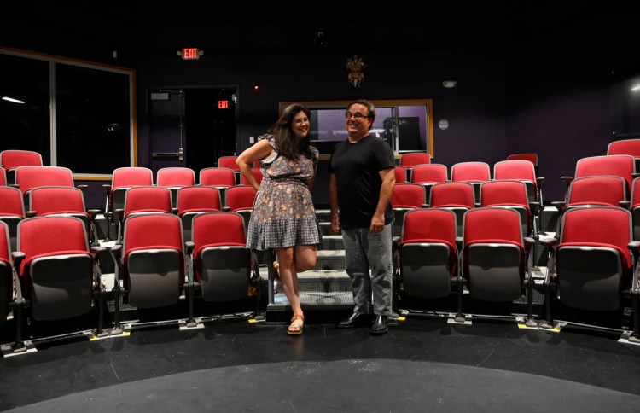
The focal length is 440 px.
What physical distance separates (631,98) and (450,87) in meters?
2.10

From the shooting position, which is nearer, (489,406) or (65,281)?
(489,406)

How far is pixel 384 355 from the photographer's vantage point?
208 cm

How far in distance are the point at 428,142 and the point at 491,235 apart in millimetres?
3657

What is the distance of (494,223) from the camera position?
271 centimetres

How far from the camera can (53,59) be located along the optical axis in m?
5.40

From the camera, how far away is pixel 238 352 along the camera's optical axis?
2162 mm

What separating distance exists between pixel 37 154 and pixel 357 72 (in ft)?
13.2

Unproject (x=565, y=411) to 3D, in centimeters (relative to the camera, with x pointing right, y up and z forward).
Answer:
(72, -60, 128)

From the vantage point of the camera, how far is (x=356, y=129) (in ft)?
7.61

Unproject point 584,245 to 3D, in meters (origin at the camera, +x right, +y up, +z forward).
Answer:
(1.42, -0.21, 2.34)

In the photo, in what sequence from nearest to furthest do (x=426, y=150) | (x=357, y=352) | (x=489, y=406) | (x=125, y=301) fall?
(x=489, y=406), (x=357, y=352), (x=125, y=301), (x=426, y=150)

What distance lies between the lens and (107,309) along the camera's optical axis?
277cm

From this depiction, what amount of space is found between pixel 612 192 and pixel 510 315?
1310 mm

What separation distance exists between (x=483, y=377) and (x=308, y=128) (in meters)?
1.41

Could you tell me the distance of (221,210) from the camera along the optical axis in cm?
353

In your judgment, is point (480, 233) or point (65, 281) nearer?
point (65, 281)

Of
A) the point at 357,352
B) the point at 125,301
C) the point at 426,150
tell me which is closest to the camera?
the point at 357,352

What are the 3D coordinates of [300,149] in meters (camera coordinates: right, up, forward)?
(-0.10, 0.30, 2.32)

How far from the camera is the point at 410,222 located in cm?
283

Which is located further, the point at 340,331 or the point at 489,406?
the point at 340,331

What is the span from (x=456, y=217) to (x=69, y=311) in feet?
8.45

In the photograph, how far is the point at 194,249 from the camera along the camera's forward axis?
274 centimetres
